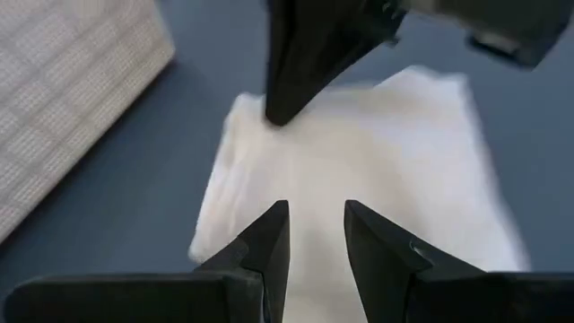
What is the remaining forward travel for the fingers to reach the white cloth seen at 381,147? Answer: 9.2 centimeters
